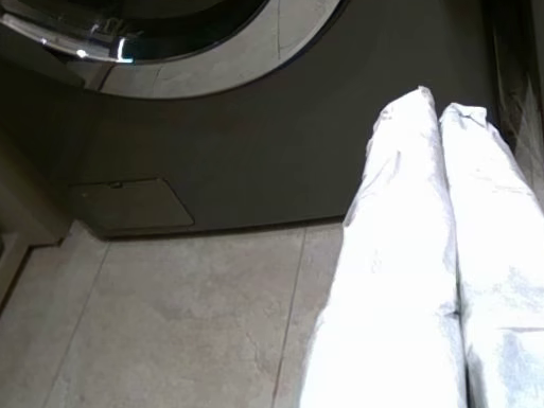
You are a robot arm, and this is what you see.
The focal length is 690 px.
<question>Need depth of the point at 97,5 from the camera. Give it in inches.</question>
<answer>Close to 30.5 inches.</answer>
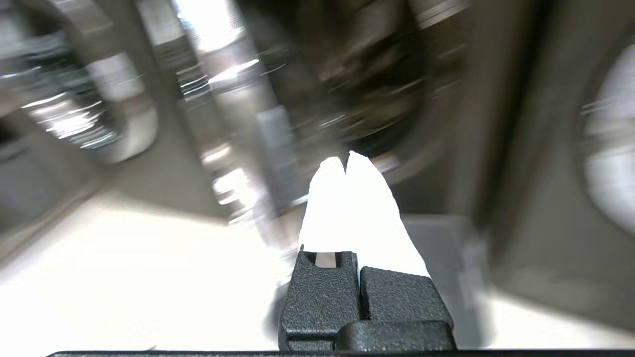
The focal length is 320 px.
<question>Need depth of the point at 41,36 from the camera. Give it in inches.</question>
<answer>Close to 31.5 inches.</answer>
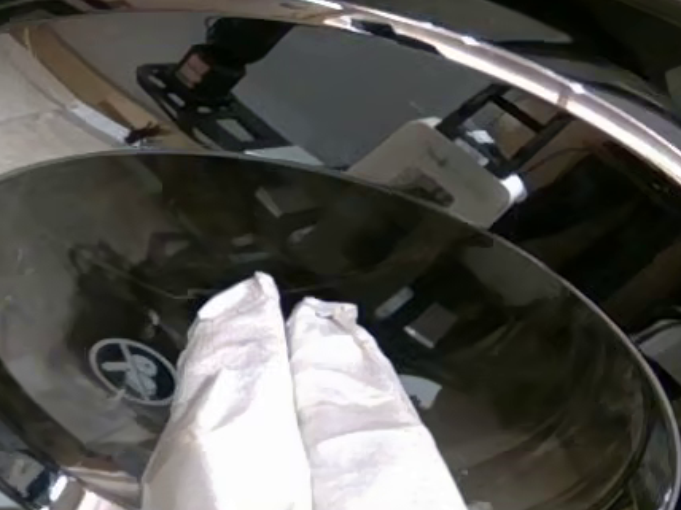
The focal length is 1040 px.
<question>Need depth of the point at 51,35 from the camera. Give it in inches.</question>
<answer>Close to 15.9 inches.</answer>
